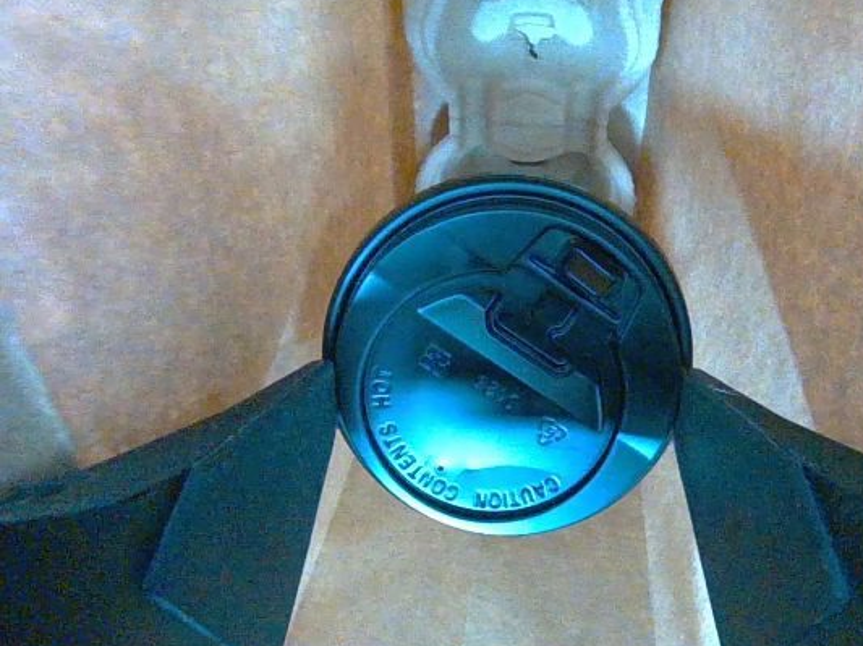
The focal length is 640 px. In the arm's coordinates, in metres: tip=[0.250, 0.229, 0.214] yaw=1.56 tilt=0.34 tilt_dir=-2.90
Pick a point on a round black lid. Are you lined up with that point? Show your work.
Round black lid: at (505, 357)
Spot straight below the gripper: (502, 377)
Offset right in the image ≈ 0.001 m
Offset up in the image ≈ 0.008 m
Image right, in the arm's axes = (cos(yaw), sin(yaw)) = (cos(1.56), sin(1.56)) = (0.011, 1.000)
Image up, in the arm's axes = (-sin(yaw), cos(yaw)) = (-1.000, 0.011)
Move = offset right · image right + offset up · image up = 0.001 · (0.011, 1.000) + 0.008 · (-1.000, 0.011) = (-0.008, 0.001) m
New position = tip + move = (0.250, 0.229) + (-0.008, 0.001) = (0.242, 0.230) m
Distance to move = √((-0.008)² + 0.001²) = 0.008 m
Lined up (within 0.02 m)? 0.008 < 0.02, so yes
